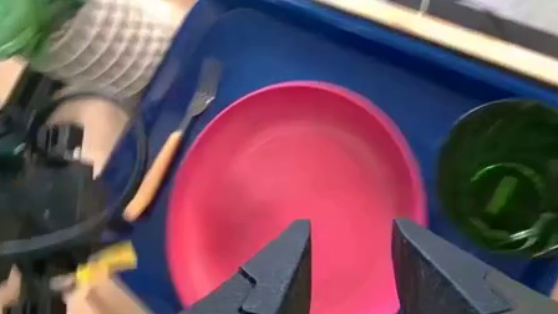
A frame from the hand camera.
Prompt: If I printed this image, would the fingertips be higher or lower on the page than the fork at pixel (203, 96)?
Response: lower

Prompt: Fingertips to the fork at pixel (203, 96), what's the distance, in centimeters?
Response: 39.4 centimeters

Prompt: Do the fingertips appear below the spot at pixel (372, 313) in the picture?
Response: no

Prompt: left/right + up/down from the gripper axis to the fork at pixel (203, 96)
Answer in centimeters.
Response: 14.2 centimeters left / 3.3 centimeters down

